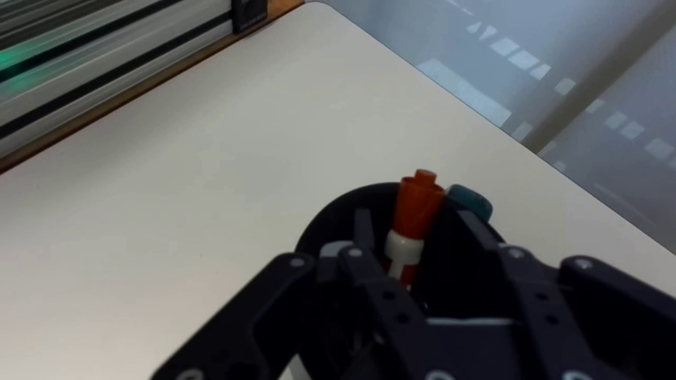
- how far away is the spot at <629, 89> from the camera in this shot
Use meters.
- approx. 0.864m
- Is there a red marker in this image?
- yes
